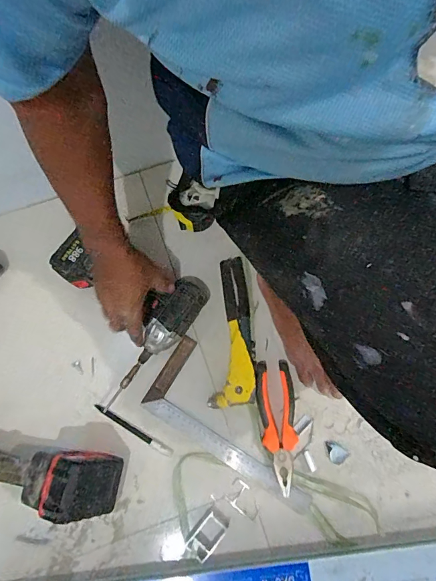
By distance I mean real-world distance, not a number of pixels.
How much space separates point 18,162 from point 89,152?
0.296 metres

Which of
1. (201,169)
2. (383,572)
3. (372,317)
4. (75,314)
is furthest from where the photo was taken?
(75,314)

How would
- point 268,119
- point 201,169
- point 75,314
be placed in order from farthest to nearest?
point 75,314, point 201,169, point 268,119

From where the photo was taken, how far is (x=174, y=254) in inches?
28.15

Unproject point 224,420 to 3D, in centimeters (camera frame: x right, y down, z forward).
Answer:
(1.0, 21.2, 62.9)

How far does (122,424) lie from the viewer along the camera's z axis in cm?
61.7

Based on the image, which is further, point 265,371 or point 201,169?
point 265,371

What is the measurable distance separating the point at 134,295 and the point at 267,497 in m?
0.368

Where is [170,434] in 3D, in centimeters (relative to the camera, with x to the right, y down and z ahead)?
(-7.6, 23.1, 61.9)

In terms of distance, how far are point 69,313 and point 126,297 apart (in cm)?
19.6

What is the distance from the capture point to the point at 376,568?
21.19 inches

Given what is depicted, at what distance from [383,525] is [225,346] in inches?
13.94

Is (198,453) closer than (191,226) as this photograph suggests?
Yes

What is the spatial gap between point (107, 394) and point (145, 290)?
208 millimetres

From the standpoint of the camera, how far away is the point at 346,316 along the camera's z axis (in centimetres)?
29.9

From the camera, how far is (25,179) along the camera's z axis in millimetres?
669

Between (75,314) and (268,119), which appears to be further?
(75,314)

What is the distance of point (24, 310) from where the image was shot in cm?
69.0

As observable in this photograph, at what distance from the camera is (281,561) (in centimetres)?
54.6

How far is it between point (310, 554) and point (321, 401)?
216 mm

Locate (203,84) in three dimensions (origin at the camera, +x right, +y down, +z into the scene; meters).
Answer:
(-0.009, -0.130, 0.243)

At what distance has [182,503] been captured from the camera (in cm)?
59.1

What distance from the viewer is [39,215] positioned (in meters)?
0.719
